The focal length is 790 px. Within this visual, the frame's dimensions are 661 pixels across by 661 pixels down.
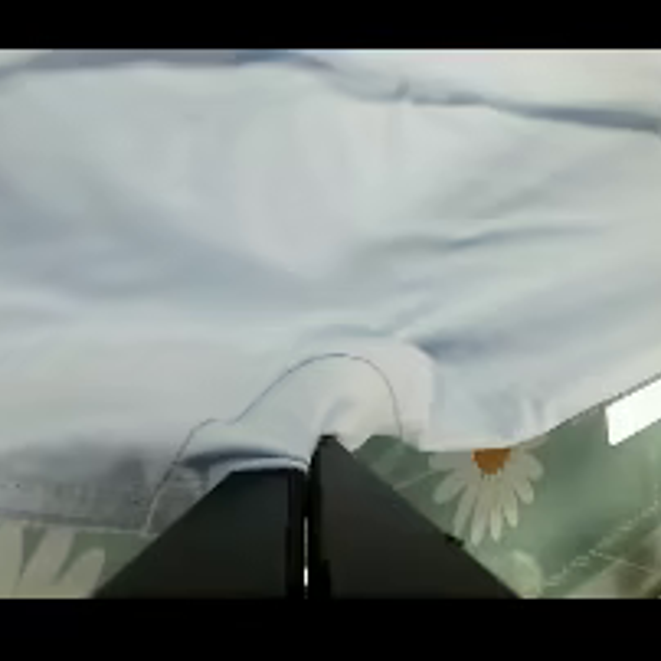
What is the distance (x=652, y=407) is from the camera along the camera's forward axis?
0.615m

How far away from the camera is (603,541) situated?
57.8cm

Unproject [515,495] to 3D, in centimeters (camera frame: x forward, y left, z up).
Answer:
(50.1, -11.7, -10.5)

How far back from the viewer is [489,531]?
485 millimetres

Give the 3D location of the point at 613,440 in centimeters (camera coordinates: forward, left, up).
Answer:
(58.0, -20.8, -8.1)

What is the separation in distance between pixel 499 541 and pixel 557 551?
0.070m

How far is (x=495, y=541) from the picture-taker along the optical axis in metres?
0.490

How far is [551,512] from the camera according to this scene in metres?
0.530

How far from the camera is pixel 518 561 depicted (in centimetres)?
50.7

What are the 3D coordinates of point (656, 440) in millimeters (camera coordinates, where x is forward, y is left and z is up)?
(623, -256, -86)

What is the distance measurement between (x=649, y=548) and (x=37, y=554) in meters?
0.498

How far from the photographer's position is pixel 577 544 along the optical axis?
55.4cm

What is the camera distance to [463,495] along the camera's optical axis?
0.466 m

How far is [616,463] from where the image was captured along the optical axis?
1.919ft
